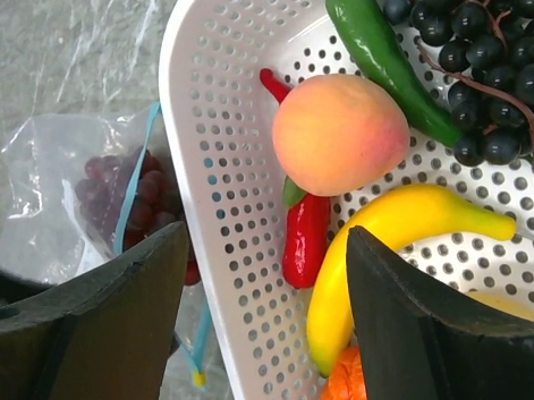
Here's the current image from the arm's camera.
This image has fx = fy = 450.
The peach — how far ahead of the fingertips along the approach axis, in mm? Number only.
88
In the left-right direction, how far is the peach from the fingers, in mm? Number only. Positive means left.
-36
How far does the arm still need to advance before the fingertips are even with the red chili at (307, 219), in mm? Number only.
90
Which way is the red chili at (307, 219) from the fingertips, left or right, and how far, in mm? Number only. Positive means left.
-23
